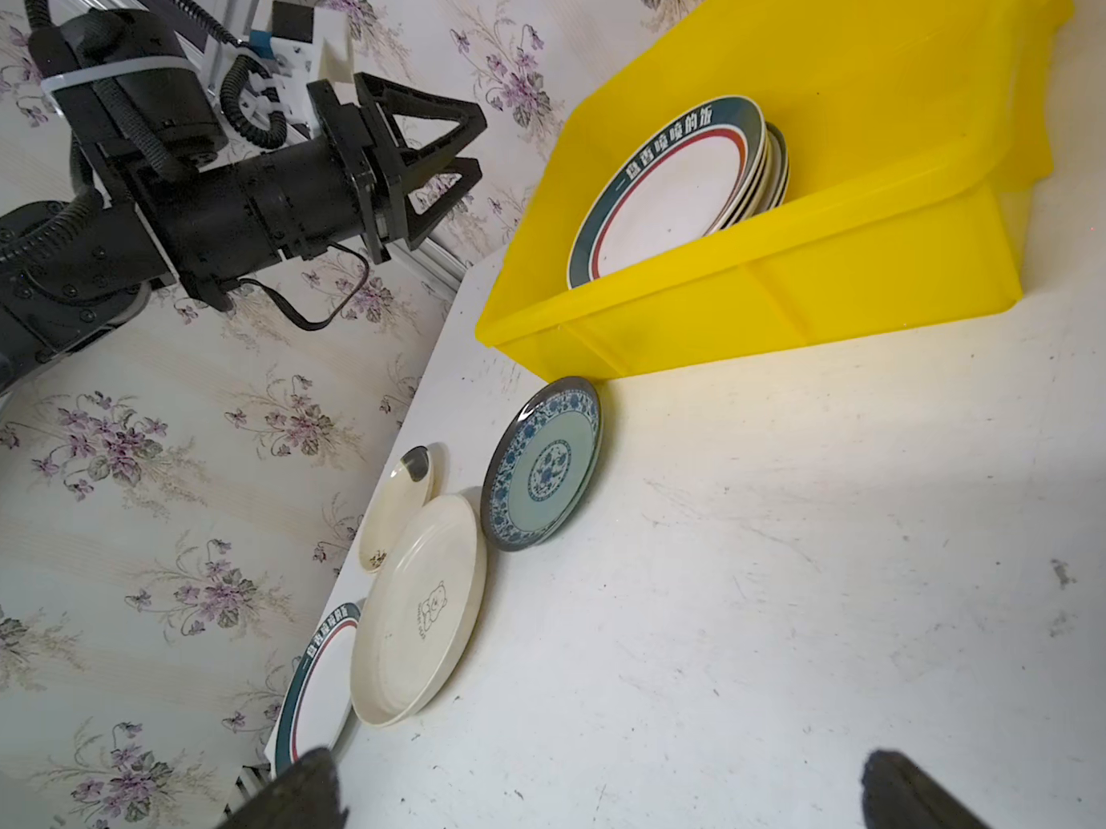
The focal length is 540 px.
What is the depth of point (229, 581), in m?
0.698
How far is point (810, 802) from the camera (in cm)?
22.1
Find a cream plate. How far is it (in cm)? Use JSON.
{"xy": [428, 589], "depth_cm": 52.1}
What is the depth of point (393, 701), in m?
0.479
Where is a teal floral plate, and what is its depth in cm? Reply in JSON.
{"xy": [546, 456], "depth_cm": 46.8}
